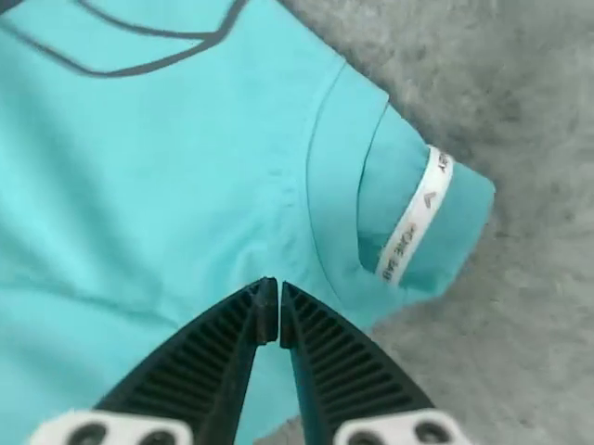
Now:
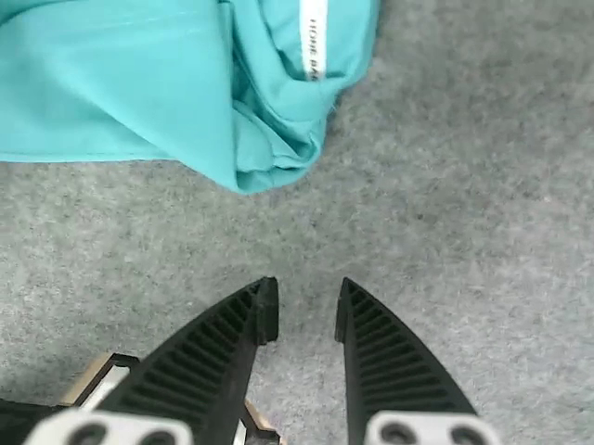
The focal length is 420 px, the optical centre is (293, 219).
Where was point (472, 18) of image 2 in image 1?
[524, 248]
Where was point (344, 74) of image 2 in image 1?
[416, 279]
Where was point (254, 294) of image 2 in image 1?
on the gripper
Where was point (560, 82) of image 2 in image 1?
[577, 326]
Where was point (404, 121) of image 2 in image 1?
[436, 324]
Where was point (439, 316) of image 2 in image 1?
out of view
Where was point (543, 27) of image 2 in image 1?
[578, 274]
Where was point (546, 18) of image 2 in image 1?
[582, 267]
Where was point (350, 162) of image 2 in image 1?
hidden
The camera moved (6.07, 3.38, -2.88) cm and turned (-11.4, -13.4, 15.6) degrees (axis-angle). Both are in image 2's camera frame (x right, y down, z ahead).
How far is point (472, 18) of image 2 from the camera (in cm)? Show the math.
Match in image 1: (524, 248)
Lens distortion: small
Without the rotation = (524, 248) rotated by (11.4, 13.4, -15.6) degrees = (667, 70)
Disparity in x = 667 − 472 = 195 px
Pixels from centre = 667 − 293 = 374 px
Depth = (focal length × move right − pixels from centre × move ahead) ÷ disparity = (420 × 6.07 − 374 × (-2.88)) ÷ 195 = (2549.4 − (-1077.12)) ÷ 195 = 3626.52 ÷ 195 = 18.6 cm
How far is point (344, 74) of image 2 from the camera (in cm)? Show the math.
Match in image 1: (416, 279)
Lens distortion: small
Without the rotation = (416, 279) rotated by (11.4, 13.4, -15.6) degrees = (533, 144)
Disparity in x = 533 − 344 = 189 px
Pixels from centre = 533 − 293 = 240 px
Depth = (focal length × move right − pixels from centre × move ahead) ÷ disparity = (420 × 6.07 − 240 × (-2.88)) ÷ 189 = (2549.4 − (-691.2)) ÷ 189 = 3240.6 ÷ 189 = 17.1 cm
